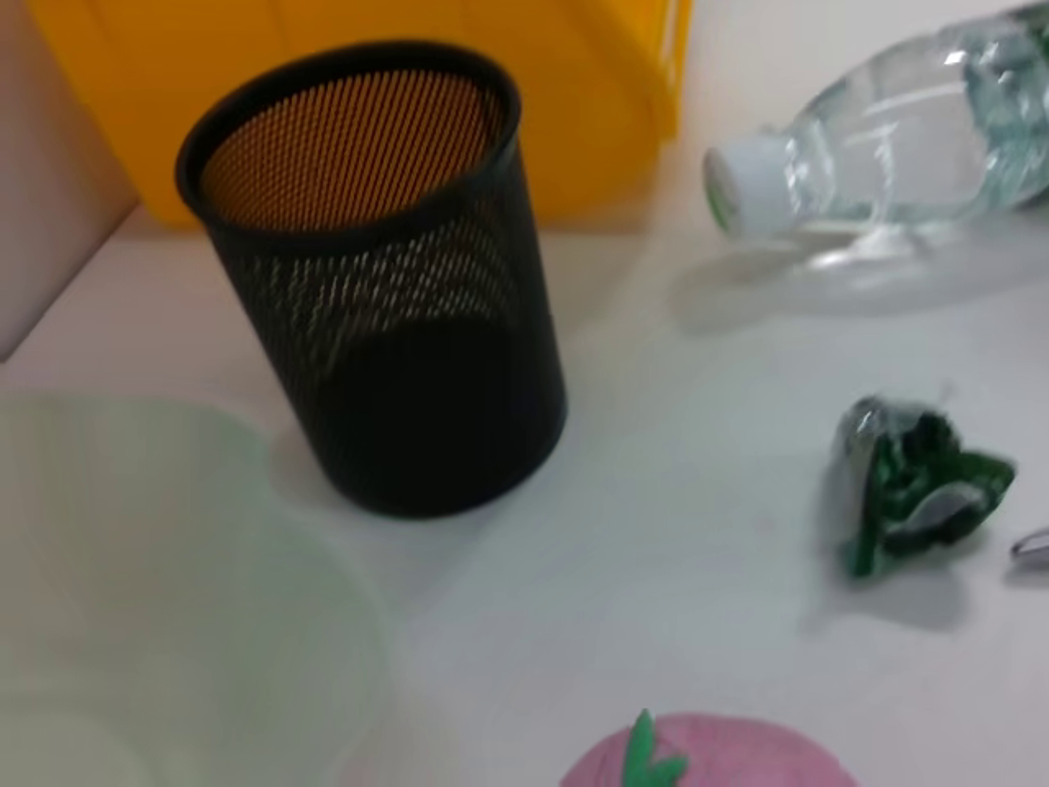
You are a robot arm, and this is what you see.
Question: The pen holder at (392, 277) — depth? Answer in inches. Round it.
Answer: roughly 9 inches

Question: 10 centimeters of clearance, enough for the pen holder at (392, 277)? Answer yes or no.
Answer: yes

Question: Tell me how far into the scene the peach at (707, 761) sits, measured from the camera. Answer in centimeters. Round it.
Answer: roughly 22 centimeters

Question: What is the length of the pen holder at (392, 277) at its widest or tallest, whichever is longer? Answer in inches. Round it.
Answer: roughly 5 inches

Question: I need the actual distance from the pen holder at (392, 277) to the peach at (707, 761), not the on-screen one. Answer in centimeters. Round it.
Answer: roughly 13 centimeters

